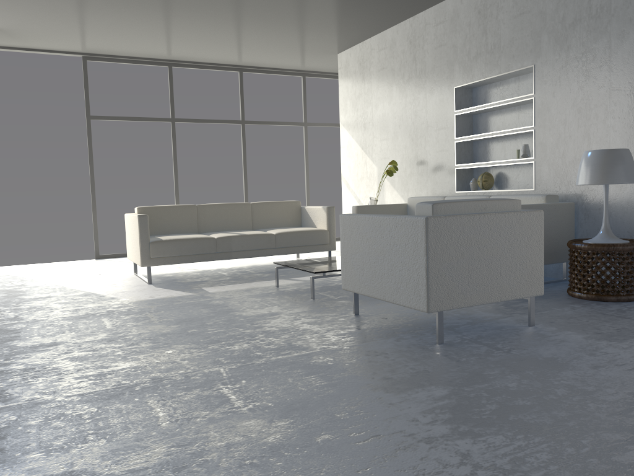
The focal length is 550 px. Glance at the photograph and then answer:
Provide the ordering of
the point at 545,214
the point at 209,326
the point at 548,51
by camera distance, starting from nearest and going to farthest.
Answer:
the point at 209,326, the point at 545,214, the point at 548,51

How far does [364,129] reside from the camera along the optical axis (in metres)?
6.61

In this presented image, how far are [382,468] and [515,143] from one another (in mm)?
4013

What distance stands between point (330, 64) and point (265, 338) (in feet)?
18.5

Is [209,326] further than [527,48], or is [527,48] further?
[527,48]

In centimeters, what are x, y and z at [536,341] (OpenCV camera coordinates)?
(101, 48, 254)

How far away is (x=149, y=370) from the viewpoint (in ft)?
7.51

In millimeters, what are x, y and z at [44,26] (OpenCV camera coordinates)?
(-2769, -2140, 5574)

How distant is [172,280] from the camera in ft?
15.9

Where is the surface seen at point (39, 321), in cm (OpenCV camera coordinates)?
(-169, 51, 333)

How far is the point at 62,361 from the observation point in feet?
8.10

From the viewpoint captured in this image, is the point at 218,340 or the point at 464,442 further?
the point at 218,340

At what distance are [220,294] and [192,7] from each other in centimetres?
285

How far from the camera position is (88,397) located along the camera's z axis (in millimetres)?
2000

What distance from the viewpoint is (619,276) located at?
3.32m

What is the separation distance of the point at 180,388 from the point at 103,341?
93cm

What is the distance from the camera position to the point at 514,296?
2.72m

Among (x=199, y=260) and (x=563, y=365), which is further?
(x=199, y=260)

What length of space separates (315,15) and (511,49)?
201 cm

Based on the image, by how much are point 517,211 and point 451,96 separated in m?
2.77

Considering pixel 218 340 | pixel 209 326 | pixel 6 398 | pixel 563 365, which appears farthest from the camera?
pixel 209 326

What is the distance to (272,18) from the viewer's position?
5544 millimetres

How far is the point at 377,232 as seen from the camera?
2809mm
